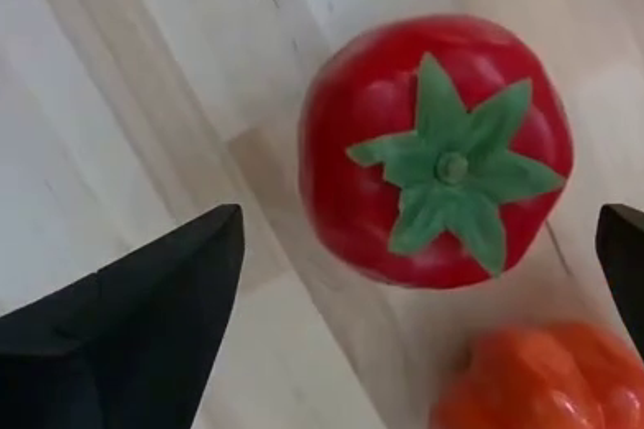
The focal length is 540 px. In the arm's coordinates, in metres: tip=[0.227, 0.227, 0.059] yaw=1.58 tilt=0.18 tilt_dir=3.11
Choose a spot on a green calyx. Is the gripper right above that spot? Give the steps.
Green calyx: pixel (449, 161)
Going straight down, the gripper lands at: (434, 227)
Gap right in the image ≈ 0.003 m
Gap up in the image ≈ 0.014 m
Image right, in the arm's axes = (cos(yaw), sin(yaw)) = (cos(1.58), sin(1.58)) = (-0.009, 1.000)
Image up, in the arm's axes = (-sin(yaw), cos(yaw)) = (-1.000, -0.009)
Move = gap right · image right + gap up · image up = 0.003 · (-0.009, 1.000) + 0.014 · (-1.000, -0.009) = (-0.014, 0.003) m
Goal = tip + move = (0.227, 0.227) + (-0.014, 0.003) = (0.213, 0.230) m
Length of the move = √((-0.014)² + 0.003²) = 0.014 m
Lined up (within 0.02 m)? 0.014 < 0.02, so yes
